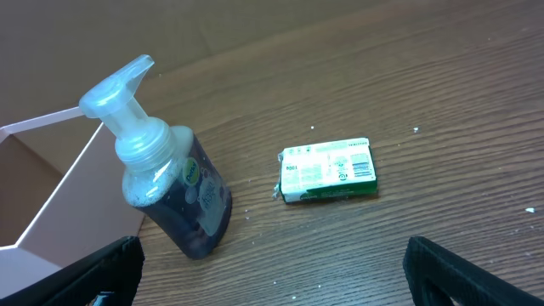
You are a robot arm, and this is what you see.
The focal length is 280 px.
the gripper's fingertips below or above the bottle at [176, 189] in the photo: below
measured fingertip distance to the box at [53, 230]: 197 millimetres
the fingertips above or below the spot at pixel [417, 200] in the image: below
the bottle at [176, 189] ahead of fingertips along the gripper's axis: 106 millimetres
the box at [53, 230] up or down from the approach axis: down
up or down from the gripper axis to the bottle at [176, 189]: down
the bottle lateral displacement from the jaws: 71 millimetres to the left
